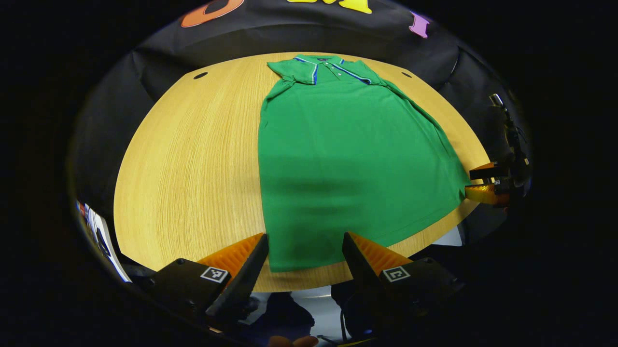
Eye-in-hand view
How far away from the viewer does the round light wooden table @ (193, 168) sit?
around 16.9 centimetres
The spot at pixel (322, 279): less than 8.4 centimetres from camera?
no
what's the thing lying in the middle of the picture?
it's a green short-sleeved polo shirt.
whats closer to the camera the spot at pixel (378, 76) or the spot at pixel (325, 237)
the spot at pixel (325, 237)
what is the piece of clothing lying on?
a light wooden table
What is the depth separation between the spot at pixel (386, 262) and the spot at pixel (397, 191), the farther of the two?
around 9.0 centimetres
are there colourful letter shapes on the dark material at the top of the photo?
yes, there are some colourful letter shapes along the top.
